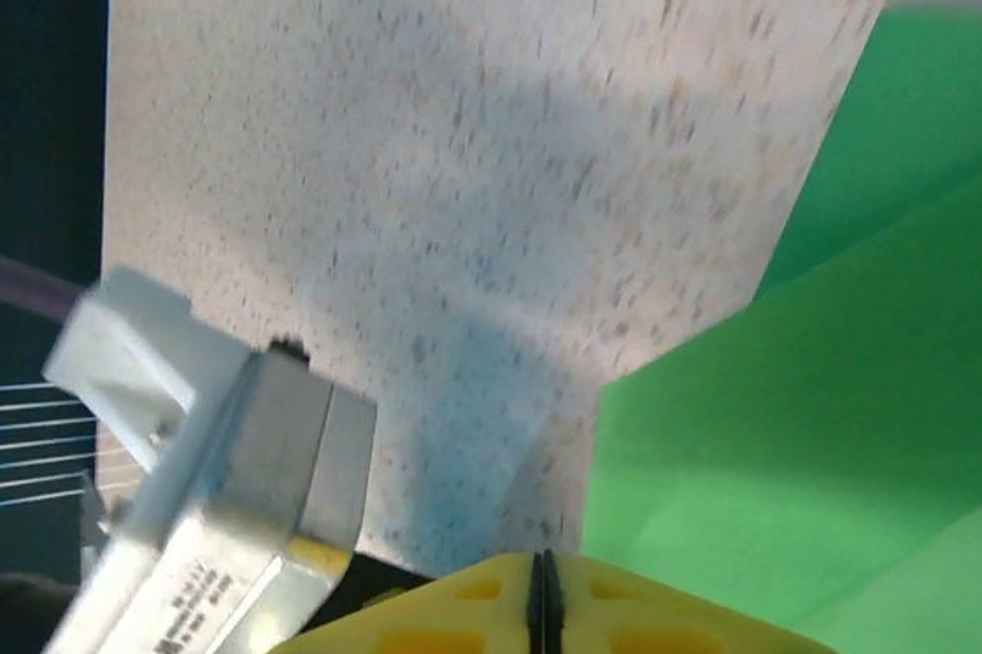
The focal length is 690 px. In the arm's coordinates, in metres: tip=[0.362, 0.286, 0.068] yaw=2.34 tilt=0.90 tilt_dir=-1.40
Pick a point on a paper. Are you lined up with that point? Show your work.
Paper: at (847, 433)
Where the gripper would land if lowered straight down: (722, 522)
Gap right in the image: about 0.020 m
Gap up in the image: about 0.018 m
Image right, in the arm's axes = (cos(yaw), sin(yaw)) = (cos(2.34), sin(2.34)) = (-0.696, 0.718)
Image up, in the arm's axes = (-sin(yaw), cos(yaw)) = (-0.718, -0.696)
Move = gap right * image right + gap up * image up = 0.020 * (-0.696, 0.718) + 0.018 * (-0.718, -0.696) = (-0.027, 0.002) m
New position = tip + move = (0.362, 0.286) + (-0.027, 0.002) = (0.335, 0.288) m
Distance to move = sqrt((-0.027)^2 + 0.002^2) = 0.027 m
Lined up (within 0.02 m)? 0.027 >= 0.02, so no
